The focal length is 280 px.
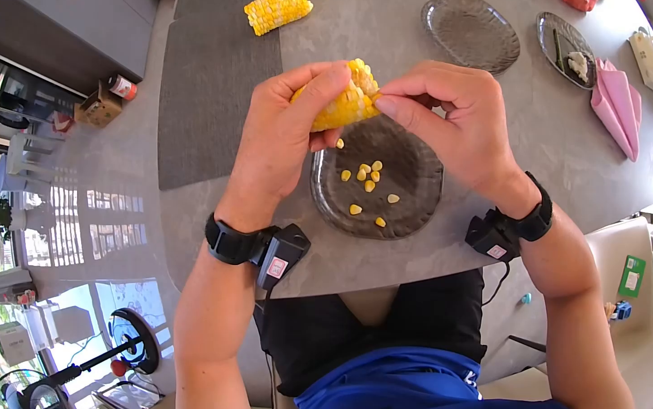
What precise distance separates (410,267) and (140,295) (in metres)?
3.76

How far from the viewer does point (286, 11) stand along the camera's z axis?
295 millimetres

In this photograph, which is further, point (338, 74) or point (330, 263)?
point (330, 263)

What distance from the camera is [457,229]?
0.30 metres

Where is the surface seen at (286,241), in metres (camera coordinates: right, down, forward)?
(-0.036, 0.033, 0.246)

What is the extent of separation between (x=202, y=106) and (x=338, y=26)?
217 mm

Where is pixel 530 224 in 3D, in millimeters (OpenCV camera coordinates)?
(197, 21, 216)

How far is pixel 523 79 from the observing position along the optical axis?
0.30m

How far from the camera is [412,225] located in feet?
0.97

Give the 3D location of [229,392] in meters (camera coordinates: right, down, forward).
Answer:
(-0.117, 0.224, 0.262)

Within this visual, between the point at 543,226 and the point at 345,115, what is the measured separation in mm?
219

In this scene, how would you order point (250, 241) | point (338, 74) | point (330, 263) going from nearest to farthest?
point (338, 74) < point (250, 241) < point (330, 263)

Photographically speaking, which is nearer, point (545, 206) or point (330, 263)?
point (545, 206)

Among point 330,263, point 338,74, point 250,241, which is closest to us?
point 338,74

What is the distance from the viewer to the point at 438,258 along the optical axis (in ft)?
1.00

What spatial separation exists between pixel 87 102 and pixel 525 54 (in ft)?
5.82

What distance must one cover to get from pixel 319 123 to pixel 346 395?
1.189 ft

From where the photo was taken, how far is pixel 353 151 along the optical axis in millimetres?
315

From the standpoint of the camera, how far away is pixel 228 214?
0.767 feet

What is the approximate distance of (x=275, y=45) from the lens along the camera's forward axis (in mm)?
331

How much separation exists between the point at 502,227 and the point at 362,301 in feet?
1.39

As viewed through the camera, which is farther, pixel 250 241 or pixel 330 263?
pixel 330 263

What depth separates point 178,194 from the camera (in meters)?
0.34
